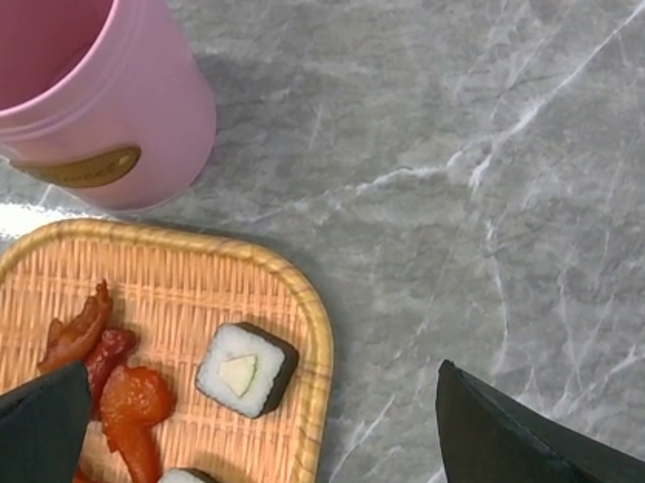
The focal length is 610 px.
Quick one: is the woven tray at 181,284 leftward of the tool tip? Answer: yes
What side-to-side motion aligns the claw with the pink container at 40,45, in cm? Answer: 12.4 left
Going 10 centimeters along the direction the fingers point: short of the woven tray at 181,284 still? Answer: yes
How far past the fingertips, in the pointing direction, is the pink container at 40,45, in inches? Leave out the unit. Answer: 9.0
